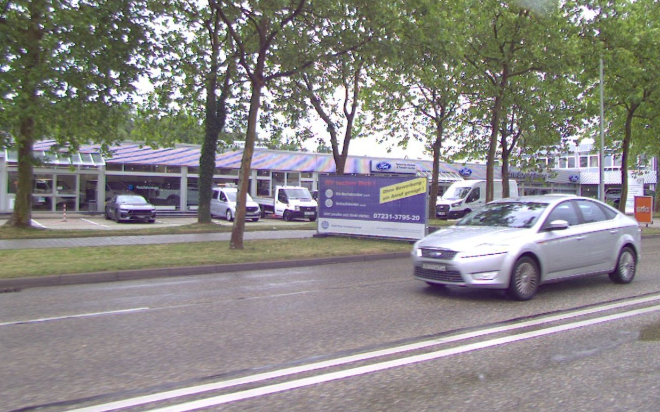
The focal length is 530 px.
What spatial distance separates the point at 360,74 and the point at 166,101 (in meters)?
9.27

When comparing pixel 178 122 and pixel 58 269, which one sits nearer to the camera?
pixel 58 269

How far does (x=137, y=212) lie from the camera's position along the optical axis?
83.0ft

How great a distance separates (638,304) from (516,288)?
1594mm

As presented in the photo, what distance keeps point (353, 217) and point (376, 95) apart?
1139 centimetres

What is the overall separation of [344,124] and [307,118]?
13.7ft

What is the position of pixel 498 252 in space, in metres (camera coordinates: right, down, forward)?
(2.49, 0.66, 7.98)

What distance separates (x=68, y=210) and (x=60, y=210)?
1.36 ft

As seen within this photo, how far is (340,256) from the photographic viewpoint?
12941 millimetres

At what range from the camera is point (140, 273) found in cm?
1007

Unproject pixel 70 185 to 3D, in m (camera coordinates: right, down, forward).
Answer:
(-17.83, -1.32, 35.17)

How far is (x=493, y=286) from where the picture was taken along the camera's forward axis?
8448mm

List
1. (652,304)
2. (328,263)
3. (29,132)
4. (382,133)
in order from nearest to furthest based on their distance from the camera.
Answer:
(652,304) < (328,263) < (29,132) < (382,133)

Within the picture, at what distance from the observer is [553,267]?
8175 millimetres

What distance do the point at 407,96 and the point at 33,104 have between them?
19.6 metres

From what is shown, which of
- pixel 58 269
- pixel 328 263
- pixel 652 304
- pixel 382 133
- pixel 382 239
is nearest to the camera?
pixel 652 304

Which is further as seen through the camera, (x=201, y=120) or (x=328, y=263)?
(x=201, y=120)

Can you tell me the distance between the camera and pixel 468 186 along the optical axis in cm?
3027

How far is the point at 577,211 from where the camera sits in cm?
946

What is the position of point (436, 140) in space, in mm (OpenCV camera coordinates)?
(5155, -3066, 25711)

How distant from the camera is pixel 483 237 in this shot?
8.25 metres

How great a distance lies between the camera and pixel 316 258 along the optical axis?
12597 millimetres
